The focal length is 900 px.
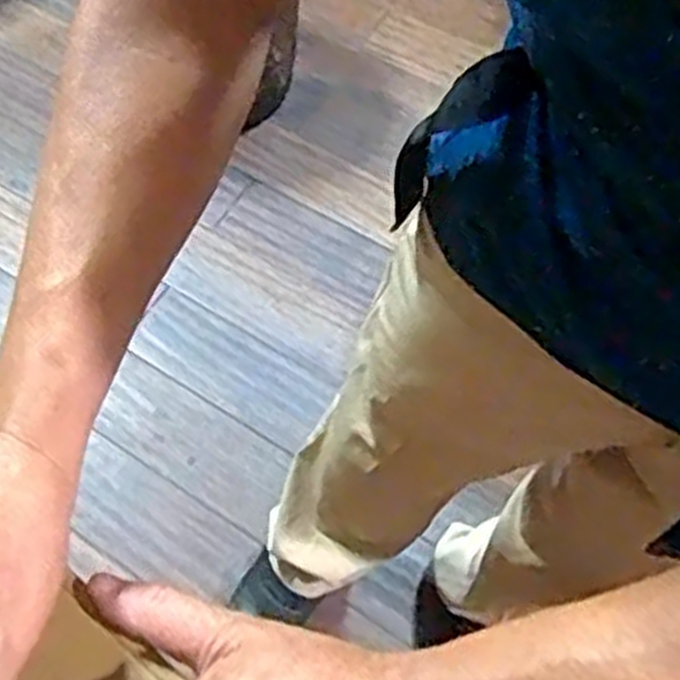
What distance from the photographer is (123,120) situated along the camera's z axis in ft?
1.135

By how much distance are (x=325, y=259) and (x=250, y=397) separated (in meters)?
0.280

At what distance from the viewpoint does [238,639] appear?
13.26 inches

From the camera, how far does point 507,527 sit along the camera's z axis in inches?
42.95

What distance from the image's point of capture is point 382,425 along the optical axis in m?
0.767

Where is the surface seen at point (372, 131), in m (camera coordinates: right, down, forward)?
(0.057, -0.390, 1.667)

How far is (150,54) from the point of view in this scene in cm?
34.9

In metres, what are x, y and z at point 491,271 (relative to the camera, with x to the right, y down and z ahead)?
(0.085, -0.043, 0.546)

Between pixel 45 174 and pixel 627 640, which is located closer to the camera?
pixel 627 640

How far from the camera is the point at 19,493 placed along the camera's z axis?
310mm

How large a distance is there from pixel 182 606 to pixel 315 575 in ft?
2.743

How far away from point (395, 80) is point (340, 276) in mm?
478

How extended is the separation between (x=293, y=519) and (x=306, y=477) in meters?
0.052

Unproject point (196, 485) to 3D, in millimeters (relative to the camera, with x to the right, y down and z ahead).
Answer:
(-213, 207, 1325)

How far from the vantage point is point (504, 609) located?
113.1cm

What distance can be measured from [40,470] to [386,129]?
1.463 metres

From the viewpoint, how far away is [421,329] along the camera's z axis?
648mm

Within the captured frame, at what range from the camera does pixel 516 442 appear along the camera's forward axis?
27.22 inches

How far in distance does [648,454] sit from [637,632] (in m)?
0.357

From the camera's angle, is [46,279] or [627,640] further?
[46,279]
